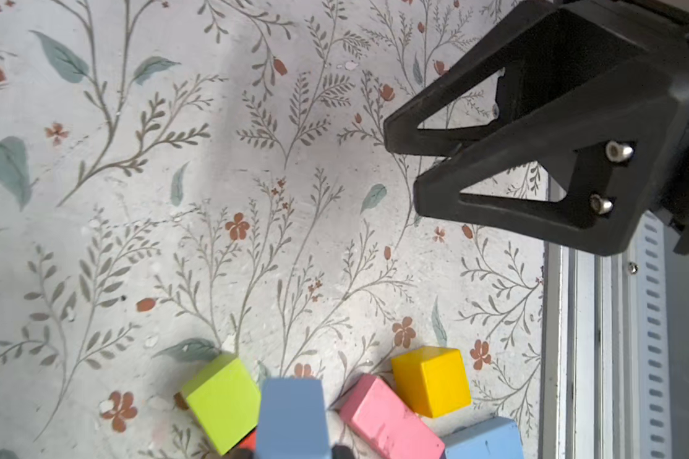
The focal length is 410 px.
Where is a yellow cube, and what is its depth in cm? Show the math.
Position in the image: (427, 371)
Edges: (395, 390), (466, 374)
Size in the image = √((466 - 395)² + (390 - 374)²) = 73 px
Actual size ≈ 4.1 cm
Distance from the camera = focal length × actual size / size in the image = 410 × 4.1 / 73 = 23.0 cm
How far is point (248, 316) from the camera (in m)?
0.219
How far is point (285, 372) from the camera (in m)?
0.221
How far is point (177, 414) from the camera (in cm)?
20.0
